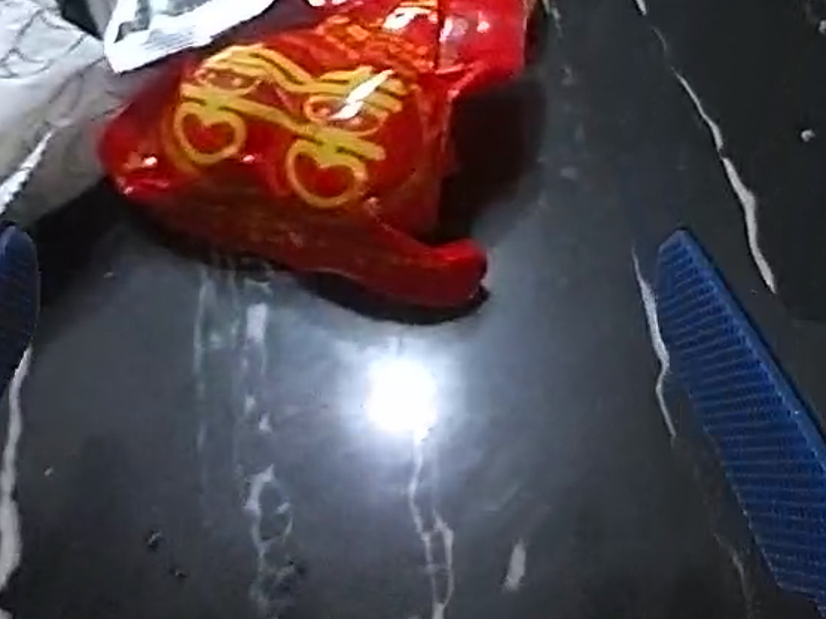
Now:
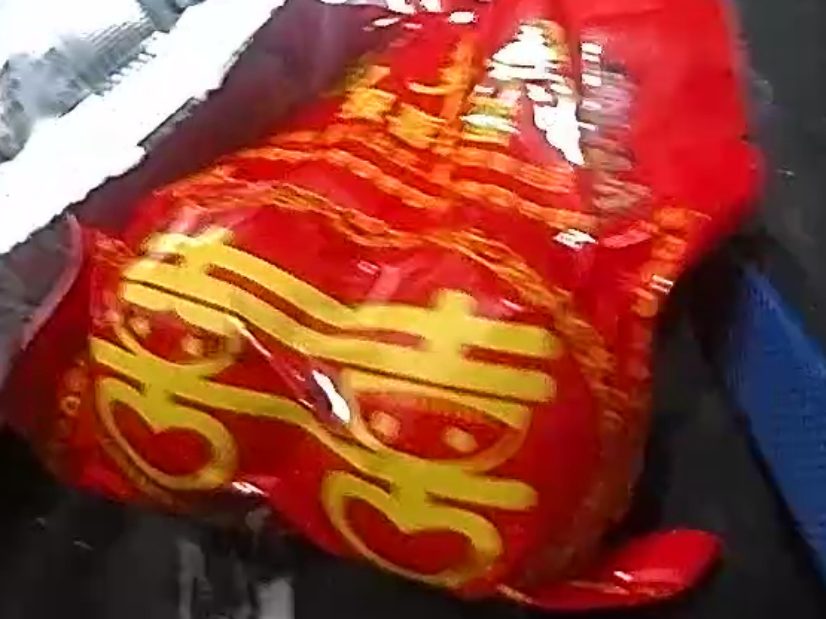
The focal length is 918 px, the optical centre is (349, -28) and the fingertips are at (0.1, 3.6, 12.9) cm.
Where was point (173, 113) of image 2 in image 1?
[233, 25]
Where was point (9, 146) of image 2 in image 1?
[138, 25]
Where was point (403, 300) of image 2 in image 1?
[341, 75]
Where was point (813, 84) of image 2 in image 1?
[598, 73]
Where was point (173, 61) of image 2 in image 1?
[235, 3]
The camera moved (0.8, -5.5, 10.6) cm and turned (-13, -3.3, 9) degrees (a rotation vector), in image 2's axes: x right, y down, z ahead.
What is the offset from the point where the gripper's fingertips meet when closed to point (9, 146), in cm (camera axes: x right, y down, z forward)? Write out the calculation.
In image 1: (138, 25)
Lens distortion: large, but it mostly cancels out here
Corrected for the turn = (138, 25) rotated by (13, 3.3, -9) degrees = (186, -155)
Disparity in y = -155 - 146 = -301 px
Pixels from centre = -155 - (-28) = -127 px
Depth = (focal length * move down - pixels from centre * move ahead) / disparity = (918 * (-5.5) - (-127) * 10.6) / (-301) = (-5049 - (-1346.2)) / (-301) = -3702.8 / (-301) = 12.3 cm
Right of the camera ~ -4.8 cm
Down from the camera ~ 2.5 cm
Offset = (right, down, depth) - fingertips = (-4.8, 2.5, 12.3) - (0.1, 3.6, 12.9) = (-4.9, -1.1, -0.6) cm
Between the fingers? maybe
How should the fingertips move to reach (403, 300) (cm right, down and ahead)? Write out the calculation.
In image 1: (341, 75)
Lens distortion: small
Corrected for the turn = (341, 75) rotated by (13, 3.3, -9) degrees = (394, -138)
Disparity in y = -138 - 300 = -438 px
Pixels from centre = -138 - (-28) = -110 px
Depth = (focal length * move down - pixels from centre * move ahead) / disparity = (918 * (-5.5) - (-110) * 10.6) / (-438) = (-5049 - (-1166)) / (-438) = -3883 / (-438) = 8.9 cm
Right of the camera = (x - centre x) * depth / focal length = (403 - 349) * 8.9 / 918 = 0.5 cm
Down from the camera = (y - centre y) * depth / focal length = (300 - (-28)) * 8.9 / 918 = 3.2 cm
Offset = (right, down, depth) - fingertips = (0.5, 3.2, 8.9) - (0.1, 3.6, 12.9) = (0.4, -0.4, -4.0) cm
Between the fingers? maybe
